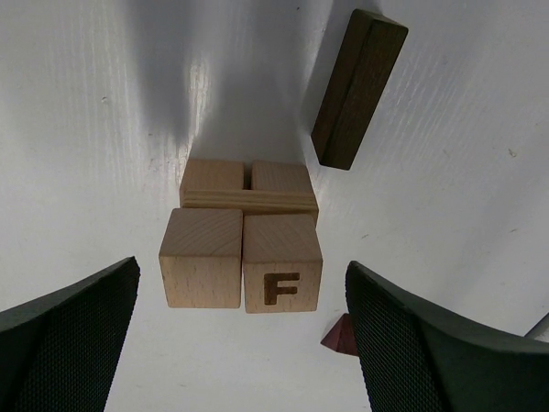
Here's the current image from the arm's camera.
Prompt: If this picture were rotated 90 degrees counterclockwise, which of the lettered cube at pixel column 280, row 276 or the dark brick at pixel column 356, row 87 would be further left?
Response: the dark brick

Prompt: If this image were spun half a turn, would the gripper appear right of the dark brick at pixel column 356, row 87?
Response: yes

